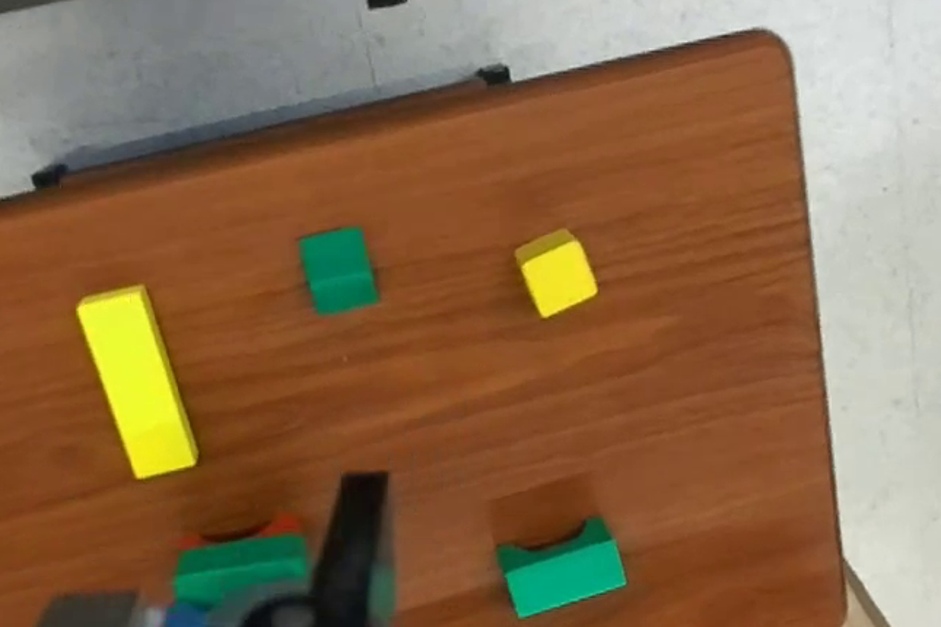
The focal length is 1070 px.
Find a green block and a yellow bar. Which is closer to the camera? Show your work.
Green block: pixel (559, 573), depth ≈ 55.9 cm
Yellow bar: pixel (113, 315), depth ≈ 48.8 cm
Comparison: 48.8 < 55.9
Closer: yellow bar
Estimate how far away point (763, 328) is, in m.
0.558
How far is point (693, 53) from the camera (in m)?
0.509
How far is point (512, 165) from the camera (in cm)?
50.6
